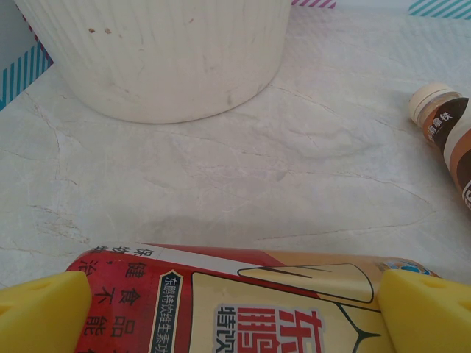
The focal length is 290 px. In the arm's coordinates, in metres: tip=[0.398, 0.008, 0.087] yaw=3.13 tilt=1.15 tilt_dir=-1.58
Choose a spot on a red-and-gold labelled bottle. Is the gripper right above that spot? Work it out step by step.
Red-and-gold labelled bottle: pixel (221, 301)
Going straight down, the gripper lands at: (233, 290)
Gap right in the picture ~ -0.004 m
Gap up in the picture ~ -0.004 m
Picture right, in the arm's axes = (cos(yaw), sin(yaw)) = (cos(3.13), sin(3.13)) = (-1.000, 0.012)
Picture up, in the arm's axes = (-sin(yaw), cos(yaw)) = (-0.012, -1.000)
Move = gap right * picture right + gap up * picture up = -0.004 * (-1.000, 0.012) + (-0.004) * (-0.012, -1.000) = (0.004, 0.004) m
New position = tip + move = (0.398, 0.008) + (0.004, 0.004) = (0.402, 0.012) m
Distance to move = sqrt(0.004**2 + 0.004**2) = 0.006 m
Lined up (within 0.02 m)? 0.006 < 0.02, so yes
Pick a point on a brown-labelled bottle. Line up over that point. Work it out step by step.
Brown-labelled bottle: pixel (449, 129)
Going straight down, the gripper lands at: (233, 290)
Gap right in the picture ~ 0.146 m
Gap up in the picture ~ 0.115 m
Picture right, in the arm's axes = (cos(yaw), sin(yaw)) = (cos(3.13), sin(3.13)) = (-1.000, 0.012)
Picture up, in the arm's axes = (-sin(yaw), cos(yaw)) = (-0.012, -1.000)
Move = gap right * picture right + gap up * picture up = 0.146 * (-1.000, 0.012) + 0.115 * (-0.012, -1.000) = (-0.147, -0.113) m
New position = tip + move = (0.398, 0.008) + (-0.147, -0.113) = (0.251, -0.105) m
Distance to move = sqrt((-0.147)**2 + (-0.113)**2) = 0.185 m
Lined up to begin with (within 0.02 m)? 0.185 >= 0.02, so no
